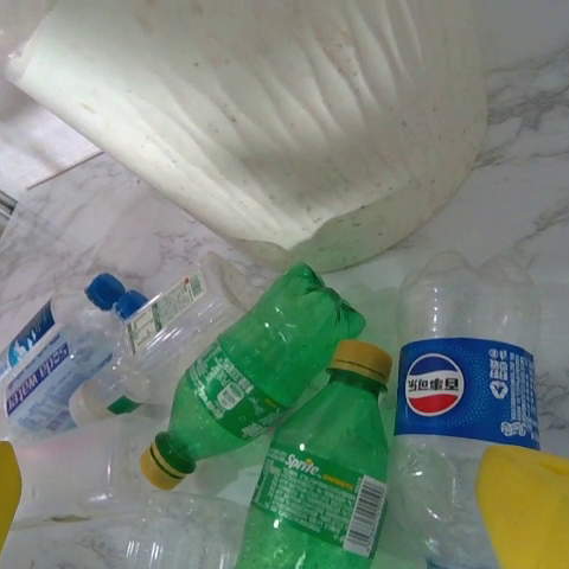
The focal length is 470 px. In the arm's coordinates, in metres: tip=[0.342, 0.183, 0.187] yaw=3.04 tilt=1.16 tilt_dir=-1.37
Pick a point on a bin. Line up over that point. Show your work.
Bin: pixel (281, 130)
Going straight down, the gripper lands at: (440, 547)
Gap right in the picture ~ -0.008 m
Gap up in the picture ~ 0.165 m
Picture right, in the arm's axes = (cos(yaw), sin(yaw)) = (cos(3.04), sin(3.04)) = (-0.995, 0.101)
Picture up, in the arm's axes = (-sin(yaw), cos(yaw)) = (-0.101, -0.995)
Move = gap right * picture right + gap up * picture up = -0.008 * (-0.995, 0.101) + 0.165 * (-0.101, -0.995) = (-0.009, -0.165) m
New position = tip + move = (0.342, 0.183) + (-0.009, -0.165) = (0.333, 0.018) m
Length of the move = sqrt((-0.009)**2 + (-0.165)**2) = 0.165 m
Lined up before the move (within 0.02 m)? 0.165 >= 0.02, so no
